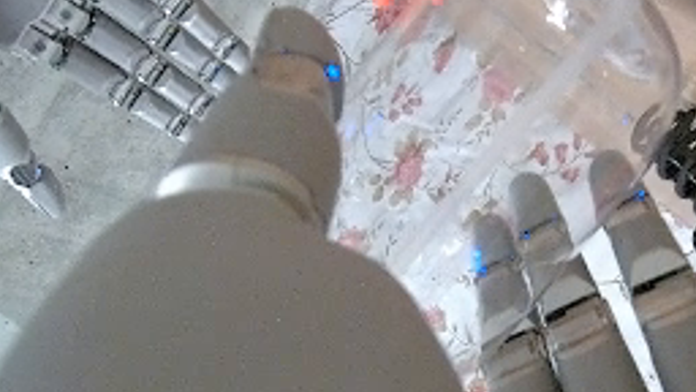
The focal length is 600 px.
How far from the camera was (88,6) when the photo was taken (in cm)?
38.1

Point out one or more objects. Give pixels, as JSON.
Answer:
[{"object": "clear dispenser bottle", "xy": [547, 20]}]

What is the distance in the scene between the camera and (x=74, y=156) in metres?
1.025

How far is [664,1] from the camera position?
198 mm

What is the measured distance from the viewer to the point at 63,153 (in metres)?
1.017

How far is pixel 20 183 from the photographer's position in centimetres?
36.8

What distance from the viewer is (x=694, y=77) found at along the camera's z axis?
0.228 m
